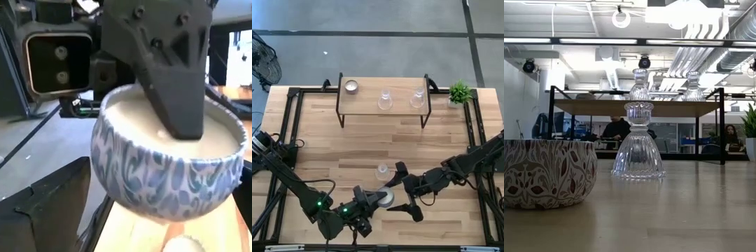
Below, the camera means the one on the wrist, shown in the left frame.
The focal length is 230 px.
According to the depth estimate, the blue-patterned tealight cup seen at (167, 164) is 3.0 in from the camera.
